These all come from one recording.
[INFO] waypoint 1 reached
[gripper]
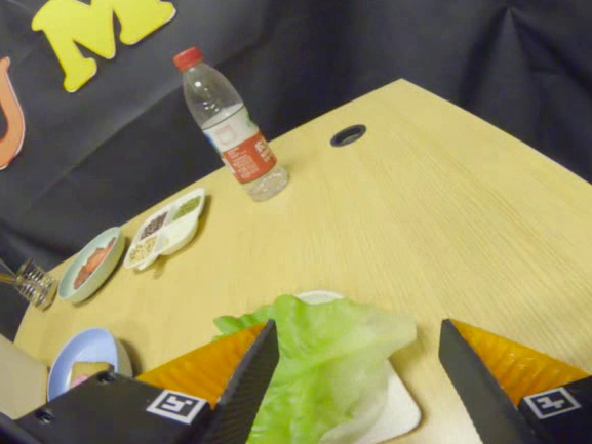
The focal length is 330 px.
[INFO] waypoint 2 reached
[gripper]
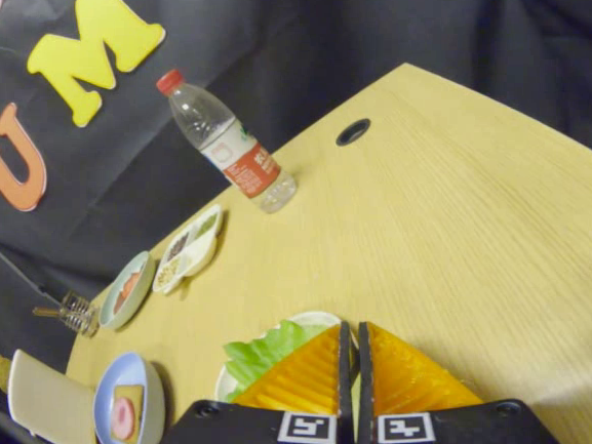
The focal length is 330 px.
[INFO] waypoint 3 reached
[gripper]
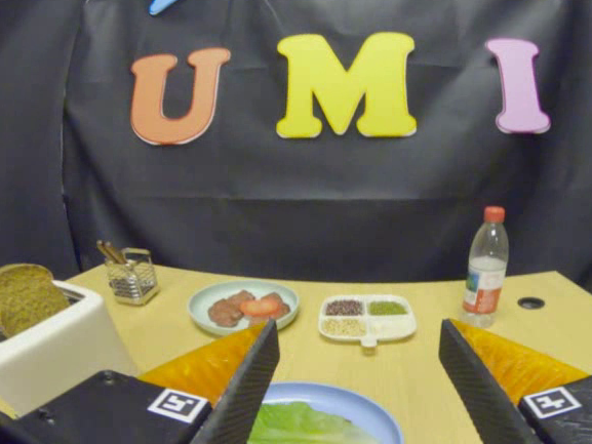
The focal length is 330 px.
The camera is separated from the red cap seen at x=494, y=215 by 16.7 inches.
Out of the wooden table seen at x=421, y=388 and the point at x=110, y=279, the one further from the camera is the point at x=110, y=279.
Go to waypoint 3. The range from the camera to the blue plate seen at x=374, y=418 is 10.9 inches.
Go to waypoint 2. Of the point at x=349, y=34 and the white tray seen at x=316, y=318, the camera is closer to the white tray seen at x=316, y=318.
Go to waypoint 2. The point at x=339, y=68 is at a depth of 25.4 inches.
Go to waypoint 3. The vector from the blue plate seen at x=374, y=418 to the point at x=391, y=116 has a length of 29.2 inches.
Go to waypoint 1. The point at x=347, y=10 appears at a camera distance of 22.9 inches.
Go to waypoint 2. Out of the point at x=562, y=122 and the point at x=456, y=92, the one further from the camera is the point at x=562, y=122.
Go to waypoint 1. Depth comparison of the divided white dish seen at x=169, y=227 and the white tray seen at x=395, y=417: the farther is the divided white dish.
